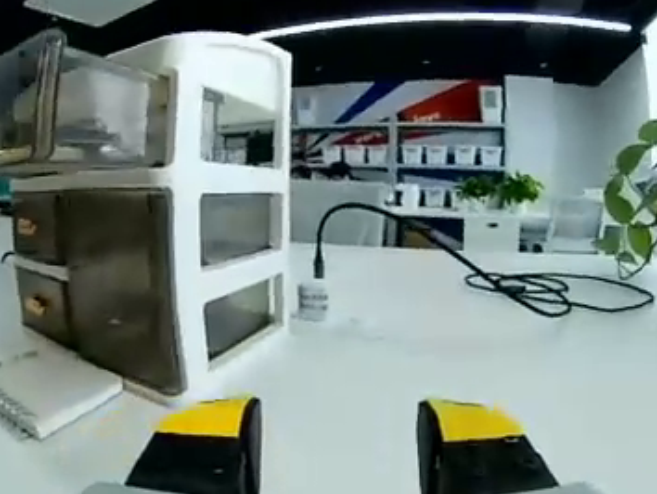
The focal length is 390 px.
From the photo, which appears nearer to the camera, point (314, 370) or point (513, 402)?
point (513, 402)

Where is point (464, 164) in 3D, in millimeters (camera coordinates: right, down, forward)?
(1759, -1059, 4766)

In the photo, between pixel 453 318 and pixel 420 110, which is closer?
pixel 453 318

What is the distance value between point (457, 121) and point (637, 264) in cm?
463.6

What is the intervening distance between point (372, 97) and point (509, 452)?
17.921ft

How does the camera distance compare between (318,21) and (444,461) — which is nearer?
(444,461)

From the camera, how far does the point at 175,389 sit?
8.63 inches

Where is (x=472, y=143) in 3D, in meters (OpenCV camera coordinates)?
(1.863, -1.327, 4.719)

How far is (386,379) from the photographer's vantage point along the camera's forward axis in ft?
0.889

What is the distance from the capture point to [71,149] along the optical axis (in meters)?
0.140

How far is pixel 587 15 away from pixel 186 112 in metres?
4.079

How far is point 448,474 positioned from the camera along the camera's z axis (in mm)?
69

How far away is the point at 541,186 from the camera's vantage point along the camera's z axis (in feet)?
9.813

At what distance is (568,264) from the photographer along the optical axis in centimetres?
68.7

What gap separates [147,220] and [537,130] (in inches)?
206.14

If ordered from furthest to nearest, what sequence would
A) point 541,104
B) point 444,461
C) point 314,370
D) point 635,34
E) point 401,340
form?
point 541,104, point 635,34, point 401,340, point 314,370, point 444,461

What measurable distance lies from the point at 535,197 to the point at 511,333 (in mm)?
2946

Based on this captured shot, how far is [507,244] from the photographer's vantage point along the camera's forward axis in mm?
2542

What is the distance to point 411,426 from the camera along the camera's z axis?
8.23 inches

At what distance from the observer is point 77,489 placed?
129 mm

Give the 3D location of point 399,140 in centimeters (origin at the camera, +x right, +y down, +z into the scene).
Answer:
(94.7, -141.3, 500.6)

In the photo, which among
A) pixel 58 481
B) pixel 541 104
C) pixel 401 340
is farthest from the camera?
pixel 541 104

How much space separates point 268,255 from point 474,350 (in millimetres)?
195
